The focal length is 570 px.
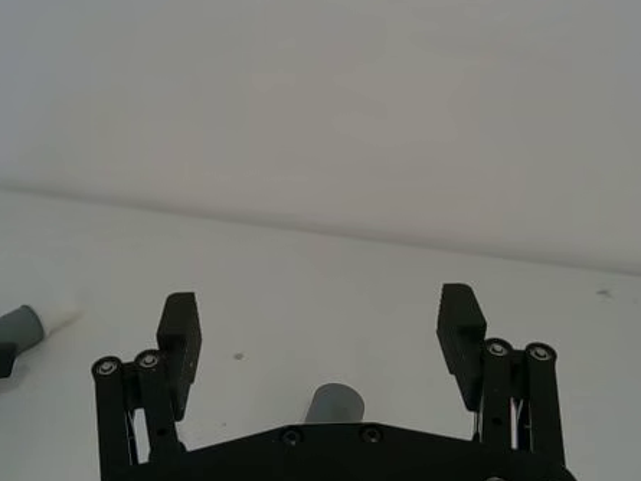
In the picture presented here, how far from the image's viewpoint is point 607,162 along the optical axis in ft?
1.275

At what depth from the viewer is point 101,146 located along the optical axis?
0.471 meters

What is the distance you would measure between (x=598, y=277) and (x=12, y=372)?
410 mm

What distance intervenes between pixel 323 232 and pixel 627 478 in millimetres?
270

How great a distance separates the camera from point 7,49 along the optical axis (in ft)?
1.442

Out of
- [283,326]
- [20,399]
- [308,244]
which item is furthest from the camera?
[308,244]

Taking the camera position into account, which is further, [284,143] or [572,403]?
[284,143]

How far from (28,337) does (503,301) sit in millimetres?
315

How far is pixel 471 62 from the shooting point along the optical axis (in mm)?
370

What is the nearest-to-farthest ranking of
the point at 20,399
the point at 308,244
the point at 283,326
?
the point at 20,399, the point at 283,326, the point at 308,244

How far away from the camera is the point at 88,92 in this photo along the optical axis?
1.463ft

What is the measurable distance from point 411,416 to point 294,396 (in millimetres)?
67

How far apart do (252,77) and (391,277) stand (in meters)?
0.180

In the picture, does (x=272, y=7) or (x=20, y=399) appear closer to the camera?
(x=20, y=399)

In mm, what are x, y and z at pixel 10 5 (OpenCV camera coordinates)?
(-237, -181, 419)

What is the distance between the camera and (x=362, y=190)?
1.458 feet

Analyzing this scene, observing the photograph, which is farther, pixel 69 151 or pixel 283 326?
pixel 69 151

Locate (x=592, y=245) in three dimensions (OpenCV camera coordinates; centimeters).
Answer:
(20.3, 0.4, 42.9)

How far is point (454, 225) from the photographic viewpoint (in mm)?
445

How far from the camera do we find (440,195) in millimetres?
432

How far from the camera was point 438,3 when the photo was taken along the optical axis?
1.164ft

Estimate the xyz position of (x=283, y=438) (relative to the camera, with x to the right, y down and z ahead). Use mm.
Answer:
(-8, 40, 115)

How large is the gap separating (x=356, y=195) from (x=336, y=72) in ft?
0.324
